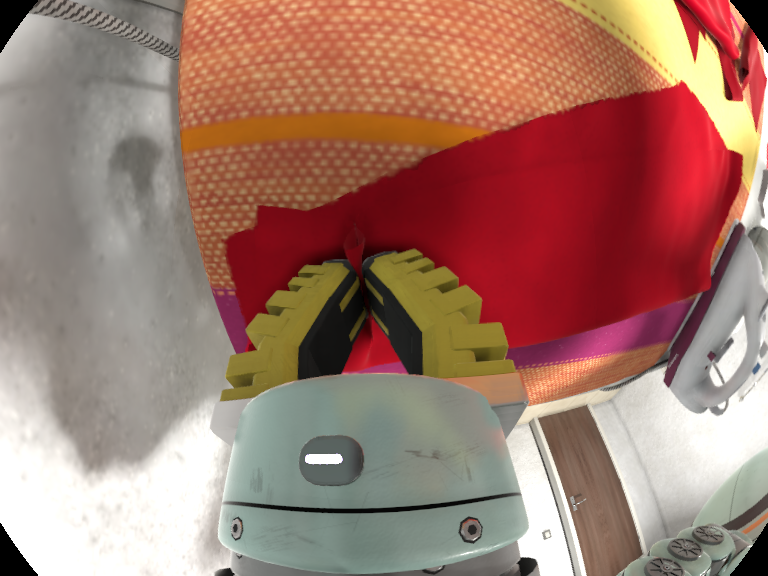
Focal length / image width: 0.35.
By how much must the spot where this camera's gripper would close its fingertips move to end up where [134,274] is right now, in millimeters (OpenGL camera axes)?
(-164, 14, -13)

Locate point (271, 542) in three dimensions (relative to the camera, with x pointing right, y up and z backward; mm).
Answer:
(-15, -34, -23)

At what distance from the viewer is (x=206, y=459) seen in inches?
7.94

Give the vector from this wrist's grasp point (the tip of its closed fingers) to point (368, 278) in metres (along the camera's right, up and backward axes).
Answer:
(0.002, 0.008, 0.011)

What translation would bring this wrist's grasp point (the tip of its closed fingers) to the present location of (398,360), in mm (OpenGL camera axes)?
(17, -39, -39)

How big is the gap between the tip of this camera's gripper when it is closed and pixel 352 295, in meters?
0.010

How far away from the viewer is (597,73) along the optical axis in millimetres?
67

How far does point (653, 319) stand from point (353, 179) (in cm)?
30.7

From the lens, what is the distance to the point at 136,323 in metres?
0.133

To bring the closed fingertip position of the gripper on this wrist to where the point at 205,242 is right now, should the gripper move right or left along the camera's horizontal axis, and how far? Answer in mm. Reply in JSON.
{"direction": "left", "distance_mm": 77}

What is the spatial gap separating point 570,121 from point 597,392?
10.834ft

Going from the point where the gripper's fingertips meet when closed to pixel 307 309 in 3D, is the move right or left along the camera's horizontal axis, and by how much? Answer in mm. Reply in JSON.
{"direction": "left", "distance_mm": 18}

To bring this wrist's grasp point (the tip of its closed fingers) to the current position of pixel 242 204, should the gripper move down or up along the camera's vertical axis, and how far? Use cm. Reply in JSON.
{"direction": "up", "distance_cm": 4.0}

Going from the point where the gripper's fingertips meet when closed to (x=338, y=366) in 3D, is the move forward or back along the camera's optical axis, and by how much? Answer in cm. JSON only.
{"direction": "back", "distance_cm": 1.8}

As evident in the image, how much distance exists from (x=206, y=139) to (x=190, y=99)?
0.79 inches

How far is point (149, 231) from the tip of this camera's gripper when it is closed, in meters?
0.172

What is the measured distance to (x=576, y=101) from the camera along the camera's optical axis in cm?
7.8

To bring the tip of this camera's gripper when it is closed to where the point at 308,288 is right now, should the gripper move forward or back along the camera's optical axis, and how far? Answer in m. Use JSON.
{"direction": "back", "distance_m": 0.018}

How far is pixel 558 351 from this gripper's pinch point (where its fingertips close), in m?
0.166

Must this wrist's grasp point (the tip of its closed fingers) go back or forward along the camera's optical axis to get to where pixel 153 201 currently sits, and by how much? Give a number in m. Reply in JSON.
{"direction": "forward", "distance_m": 0.025}
